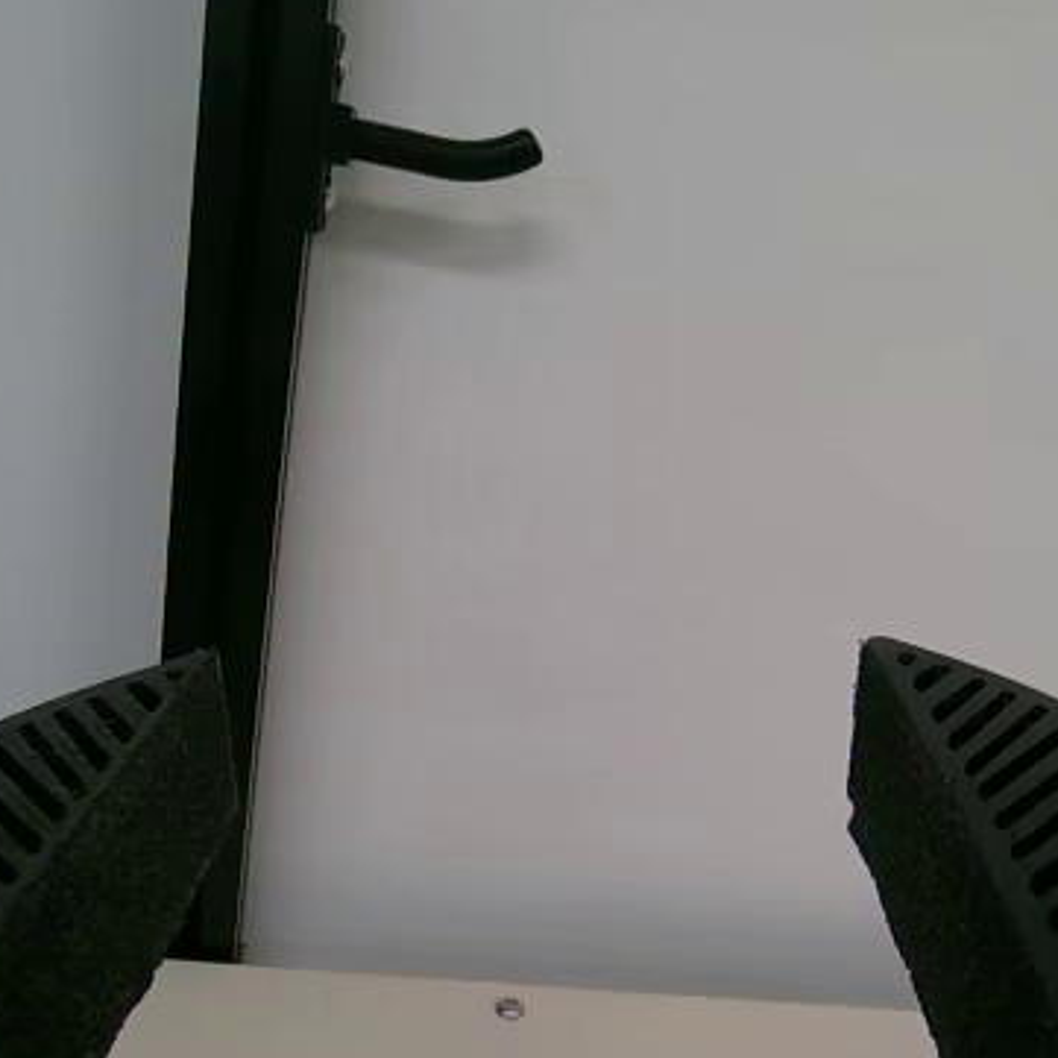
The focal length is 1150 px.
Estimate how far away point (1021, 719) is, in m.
0.11
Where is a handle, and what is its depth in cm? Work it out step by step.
Position in the image: (441, 150)
Edges: (332, 133), (541, 163)
Span in pixels = √((541 - 332)² + (163 - 133)²) = 211 px
True span ≈ 9.0 cm
Distance from the camera = focal length × true span / span in pixels = 1150 × 9.0 / 211 = 49.1 cm
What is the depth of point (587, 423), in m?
0.55
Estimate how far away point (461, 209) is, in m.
0.52
